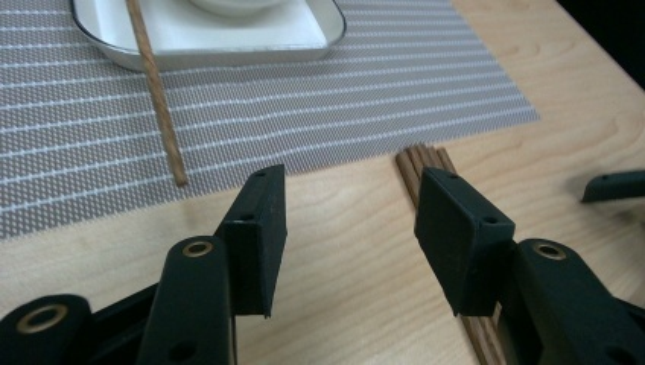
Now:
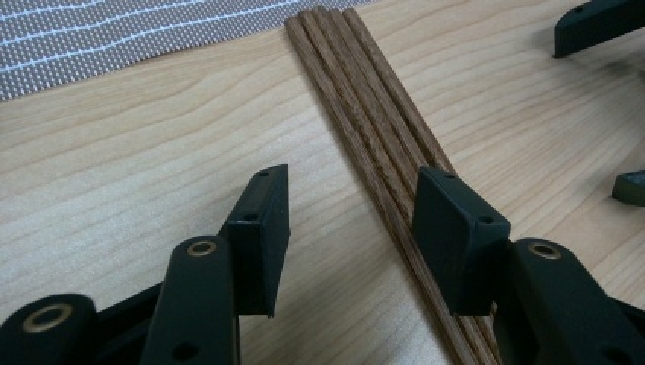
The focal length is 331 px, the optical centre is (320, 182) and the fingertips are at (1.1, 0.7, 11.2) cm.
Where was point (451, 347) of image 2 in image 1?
out of view
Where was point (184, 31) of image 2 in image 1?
[326, 150]
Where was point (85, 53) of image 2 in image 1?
[259, 161]
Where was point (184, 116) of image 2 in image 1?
[328, 222]
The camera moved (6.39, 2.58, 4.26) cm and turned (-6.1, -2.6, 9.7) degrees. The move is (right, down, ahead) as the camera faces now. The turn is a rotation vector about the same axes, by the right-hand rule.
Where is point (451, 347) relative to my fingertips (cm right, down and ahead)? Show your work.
Match in image 1: out of view, so can't triangulate
Depth ≈ 10.3 cm
Right of the camera = (x - centre x) · depth / focal length = (451 - 320) · 10.3 / 331 = 4.1 cm
Down from the camera = (y - centre y) · depth / focal length = (347 - 182) · 10.3 / 331 = 5.1 cm
From the fingertips = (right, down, depth) - fingertips = (4.1, 5.1, 10.3) - (1.1, 0.7, 11.2) = (3.0, 4.4, -0.9) cm
Is that point where the fingertips would close? no
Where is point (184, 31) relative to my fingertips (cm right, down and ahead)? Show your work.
Match in image 1: (326, 150)
Lens distortion: small
Without the rotation = (326, 150) rotated by (6.1, 2.6, -9.7) degrees = (333, 112)
Disparity in x = 333 - 184 = 149 px
Pixels from centre = 333 - 320 = 13 px
Depth = (focal length · move right - pixels from centre · move ahead) / disparity = (331 · 6.39 - 13 · 4.26) / 149 = (2115.09 - 55.38) / 149 = 2059.71 / 149 = 13.8 cm
Right of the camera = (x - centre x) · depth / focal length = (184 - 320) · 13.8 / 331 = -5.7 cm
Down from the camera = (y - centre y) · depth / focal length = (31 - 182) · 13.8 / 331 = -6.3 cm
From the fingertips = (right, down, depth) - fingertips = (-5.7, -6.3, 13.8) - (1.1, 0.7, 11.2) = (-6.8, -7.0, 2.6) cm
Is that point where the fingertips would close? no
